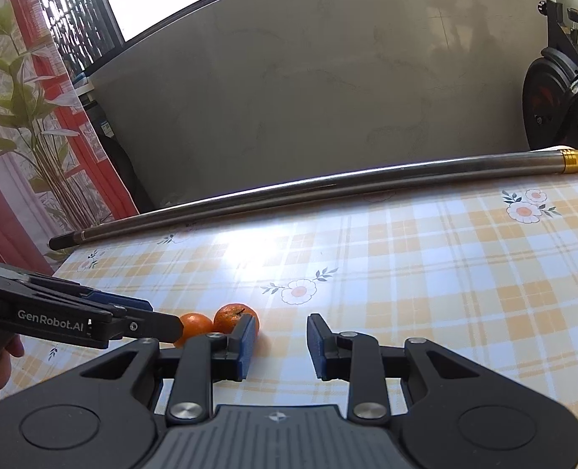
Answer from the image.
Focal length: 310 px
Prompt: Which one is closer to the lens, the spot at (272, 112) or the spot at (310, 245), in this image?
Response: spot at (310, 245)

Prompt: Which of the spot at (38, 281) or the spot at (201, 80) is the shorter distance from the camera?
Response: spot at (38, 281)

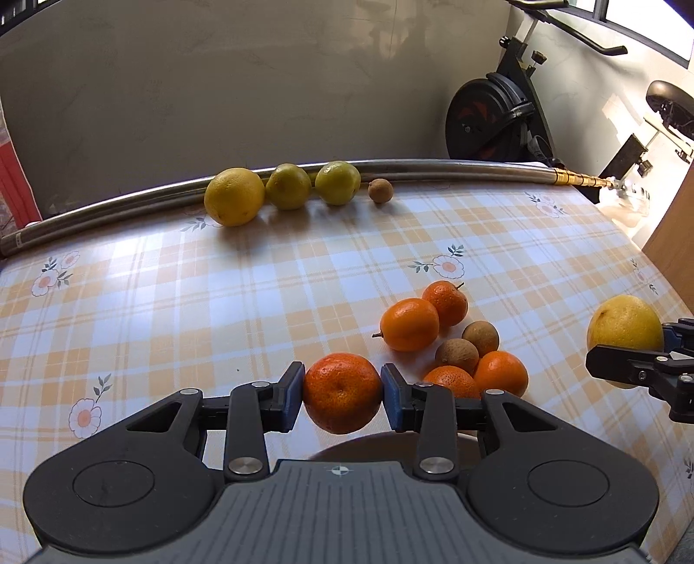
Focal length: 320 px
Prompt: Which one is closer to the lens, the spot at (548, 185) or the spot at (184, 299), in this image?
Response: spot at (184, 299)

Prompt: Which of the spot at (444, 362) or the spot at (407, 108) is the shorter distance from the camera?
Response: spot at (444, 362)

